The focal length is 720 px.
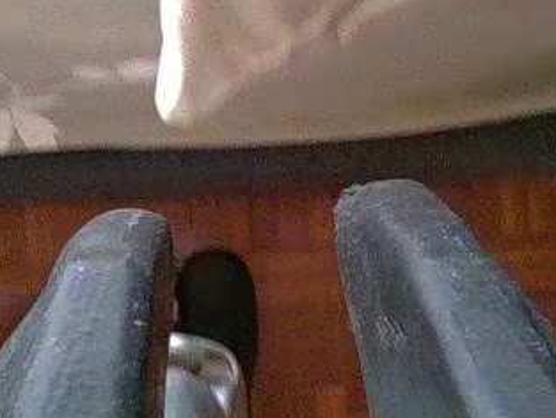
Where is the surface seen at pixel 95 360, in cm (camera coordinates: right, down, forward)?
(-1.6, 1.3, 6.1)

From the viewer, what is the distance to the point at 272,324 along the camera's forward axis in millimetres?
718

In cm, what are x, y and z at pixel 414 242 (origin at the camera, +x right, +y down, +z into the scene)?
(1.4, 0.4, 7.6)

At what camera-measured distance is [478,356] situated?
0.06 metres

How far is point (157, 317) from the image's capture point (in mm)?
72

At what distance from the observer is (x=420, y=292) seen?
0.07 meters

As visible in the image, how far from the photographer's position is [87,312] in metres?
0.07

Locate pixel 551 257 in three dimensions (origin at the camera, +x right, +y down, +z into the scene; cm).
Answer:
(28.8, 5.1, 76.6)

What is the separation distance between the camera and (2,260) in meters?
0.68

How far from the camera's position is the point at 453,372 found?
0.06 m

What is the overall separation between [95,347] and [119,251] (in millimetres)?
17

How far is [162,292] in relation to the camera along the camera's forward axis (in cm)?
7.7

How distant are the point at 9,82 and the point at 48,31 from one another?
0.188ft

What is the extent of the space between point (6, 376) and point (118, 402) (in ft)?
0.04

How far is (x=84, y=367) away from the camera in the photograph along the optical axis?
2.39 inches
